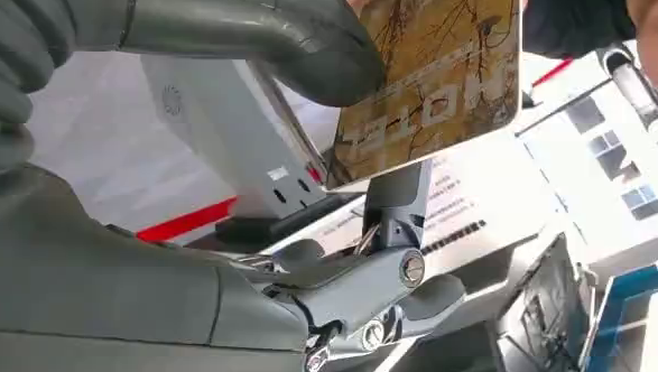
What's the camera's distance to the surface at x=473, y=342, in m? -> 5.84 m
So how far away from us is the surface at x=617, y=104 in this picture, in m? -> 5.23 m
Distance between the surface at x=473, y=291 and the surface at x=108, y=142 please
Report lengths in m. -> 4.62 m
